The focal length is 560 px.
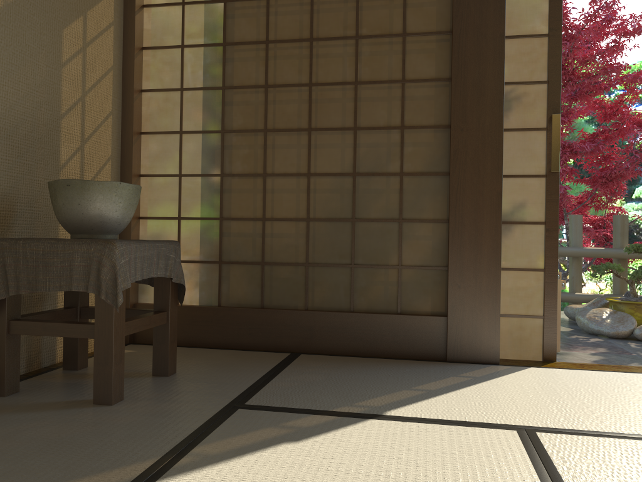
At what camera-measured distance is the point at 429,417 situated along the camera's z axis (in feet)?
6.29

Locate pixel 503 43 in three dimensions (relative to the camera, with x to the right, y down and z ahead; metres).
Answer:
(0.92, -1.00, 2.81)

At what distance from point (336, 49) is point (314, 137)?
50cm

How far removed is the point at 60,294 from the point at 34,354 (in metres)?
0.31

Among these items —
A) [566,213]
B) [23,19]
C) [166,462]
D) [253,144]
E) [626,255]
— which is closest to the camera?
[166,462]

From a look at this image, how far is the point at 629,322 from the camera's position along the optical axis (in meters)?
4.33

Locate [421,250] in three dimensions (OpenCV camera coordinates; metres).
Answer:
(0.54, 0.05, 2.97)

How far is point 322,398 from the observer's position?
83.6 inches

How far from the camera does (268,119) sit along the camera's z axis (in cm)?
314

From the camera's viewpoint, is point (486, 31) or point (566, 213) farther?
point (566, 213)

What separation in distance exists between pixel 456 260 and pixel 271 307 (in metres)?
1.05

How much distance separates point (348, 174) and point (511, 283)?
1059mm

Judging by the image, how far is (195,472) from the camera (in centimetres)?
143

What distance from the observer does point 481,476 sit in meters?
1.44

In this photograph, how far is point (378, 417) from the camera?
1906 millimetres

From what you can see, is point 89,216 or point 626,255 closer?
point 89,216

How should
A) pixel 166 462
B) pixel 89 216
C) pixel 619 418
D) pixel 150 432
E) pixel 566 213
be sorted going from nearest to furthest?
pixel 166 462
pixel 150 432
pixel 619 418
pixel 89 216
pixel 566 213

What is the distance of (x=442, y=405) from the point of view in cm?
206

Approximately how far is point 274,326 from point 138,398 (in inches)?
42.6

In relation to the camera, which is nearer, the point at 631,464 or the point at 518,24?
the point at 631,464

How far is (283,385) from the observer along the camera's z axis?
2.32m

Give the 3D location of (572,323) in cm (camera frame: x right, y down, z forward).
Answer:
(232, 76, 513)

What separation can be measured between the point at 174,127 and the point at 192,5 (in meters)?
0.71
